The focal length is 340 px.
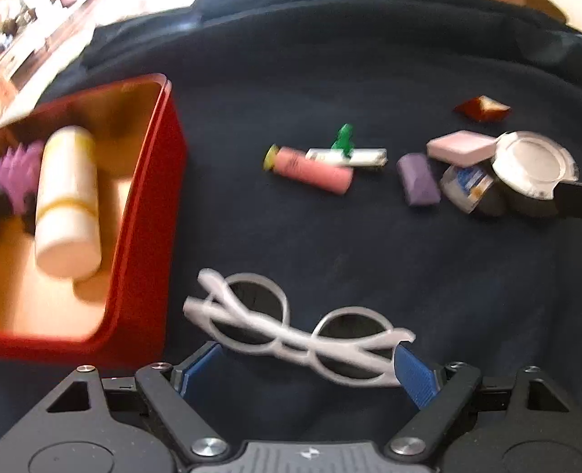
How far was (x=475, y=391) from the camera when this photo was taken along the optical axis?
2.99 inches

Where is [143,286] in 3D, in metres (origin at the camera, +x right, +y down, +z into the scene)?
(-0.074, 0.024, 0.156)

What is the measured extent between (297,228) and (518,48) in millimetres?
380

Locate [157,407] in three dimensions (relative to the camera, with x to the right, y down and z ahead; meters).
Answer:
(-0.033, 0.041, 0.071)

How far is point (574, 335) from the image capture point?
0.167 m

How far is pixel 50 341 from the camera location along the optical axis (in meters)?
0.116

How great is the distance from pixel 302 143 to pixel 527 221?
184 mm

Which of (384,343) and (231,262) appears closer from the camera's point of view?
(384,343)

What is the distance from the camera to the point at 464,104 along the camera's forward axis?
26.9cm

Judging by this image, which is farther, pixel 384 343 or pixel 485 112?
pixel 485 112

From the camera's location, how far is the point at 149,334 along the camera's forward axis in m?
0.157

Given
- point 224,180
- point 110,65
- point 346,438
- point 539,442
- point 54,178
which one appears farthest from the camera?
point 110,65

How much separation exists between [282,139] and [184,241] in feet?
0.349

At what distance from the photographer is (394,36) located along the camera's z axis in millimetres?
302

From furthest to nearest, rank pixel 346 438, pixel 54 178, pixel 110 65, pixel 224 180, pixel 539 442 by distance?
pixel 110 65
pixel 224 180
pixel 54 178
pixel 346 438
pixel 539 442

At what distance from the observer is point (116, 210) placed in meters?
0.225

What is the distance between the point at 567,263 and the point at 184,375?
264 millimetres

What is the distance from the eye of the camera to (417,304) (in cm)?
18.6

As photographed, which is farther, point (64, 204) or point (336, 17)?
point (336, 17)

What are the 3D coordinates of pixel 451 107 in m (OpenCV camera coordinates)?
(0.149, -0.126, 0.280)

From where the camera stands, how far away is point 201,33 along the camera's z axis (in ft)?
0.896

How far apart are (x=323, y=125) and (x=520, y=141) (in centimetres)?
16.3

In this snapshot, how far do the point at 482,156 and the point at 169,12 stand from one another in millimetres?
428
